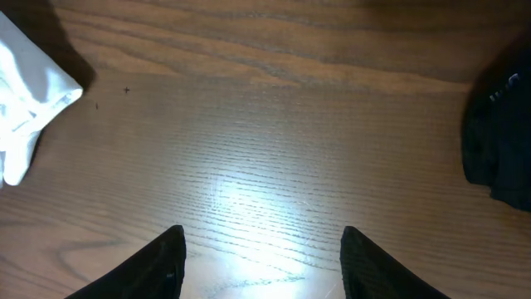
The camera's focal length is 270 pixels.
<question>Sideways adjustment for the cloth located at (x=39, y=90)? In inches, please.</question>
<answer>About 7.9 inches to the left, I think.</answer>
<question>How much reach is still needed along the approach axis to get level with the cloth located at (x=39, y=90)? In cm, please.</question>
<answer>16.5 centimeters forward.</answer>
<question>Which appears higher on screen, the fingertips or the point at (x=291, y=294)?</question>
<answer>In the 2D image, the fingertips appear higher than the point at (x=291, y=294).</answer>
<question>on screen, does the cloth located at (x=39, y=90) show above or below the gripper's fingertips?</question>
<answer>The cloth located at (x=39, y=90) appears above the gripper's fingertips in the image.</answer>
